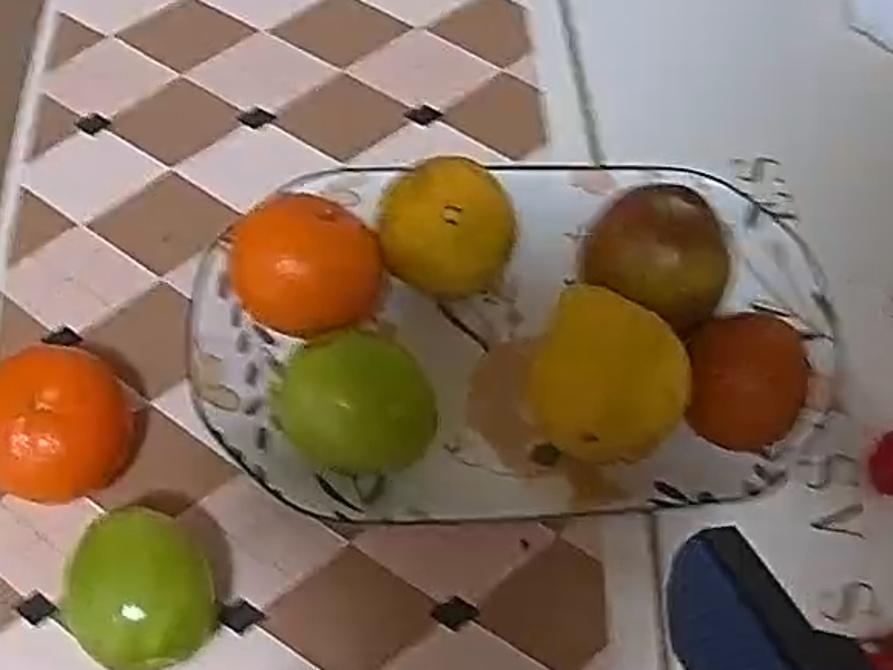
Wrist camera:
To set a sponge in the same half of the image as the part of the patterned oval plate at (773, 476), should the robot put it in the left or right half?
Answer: Right
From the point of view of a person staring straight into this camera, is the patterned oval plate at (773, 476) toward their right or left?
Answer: Left
